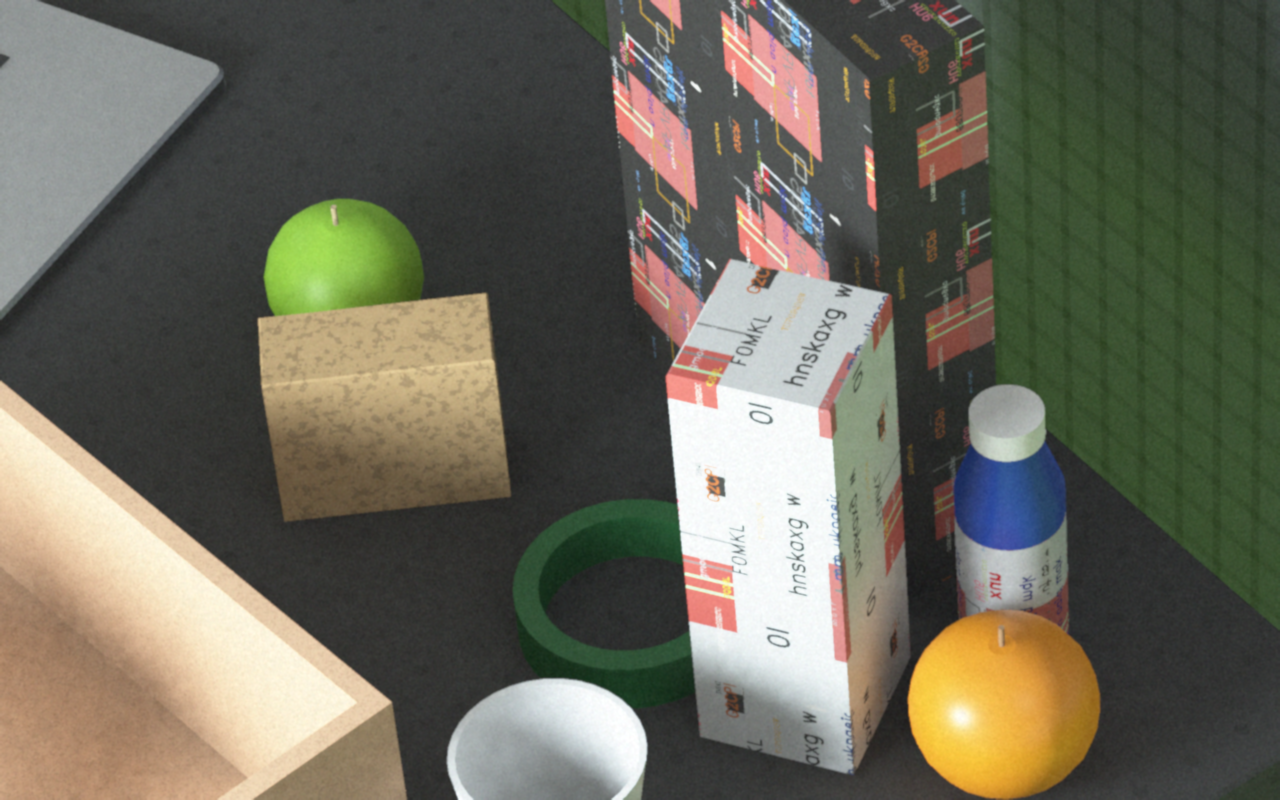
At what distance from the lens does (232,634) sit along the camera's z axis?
2175mm

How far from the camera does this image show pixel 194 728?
2.263 metres

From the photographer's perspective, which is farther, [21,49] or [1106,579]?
[21,49]

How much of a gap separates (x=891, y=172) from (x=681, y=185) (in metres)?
0.186

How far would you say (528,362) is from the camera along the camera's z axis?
2410 millimetres

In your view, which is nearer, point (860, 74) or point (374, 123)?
point (860, 74)

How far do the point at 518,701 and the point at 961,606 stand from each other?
7.66 inches

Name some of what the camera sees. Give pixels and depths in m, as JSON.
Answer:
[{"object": "bottle", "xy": [1010, 511], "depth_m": 2.182}]

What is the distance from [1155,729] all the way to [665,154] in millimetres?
315

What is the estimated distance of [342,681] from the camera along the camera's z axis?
2121 mm

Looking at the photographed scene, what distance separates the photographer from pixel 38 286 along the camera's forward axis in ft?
8.065

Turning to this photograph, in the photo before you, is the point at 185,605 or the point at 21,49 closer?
the point at 185,605

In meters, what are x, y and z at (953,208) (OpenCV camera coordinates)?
(0.123, -0.075, 2.157)

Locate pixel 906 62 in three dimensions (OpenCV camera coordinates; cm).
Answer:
(10.2, -12.9, 209.0)

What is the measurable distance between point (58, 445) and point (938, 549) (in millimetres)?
368

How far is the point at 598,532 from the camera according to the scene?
2309mm

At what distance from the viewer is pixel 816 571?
7.042 ft

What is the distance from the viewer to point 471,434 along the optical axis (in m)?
2.323
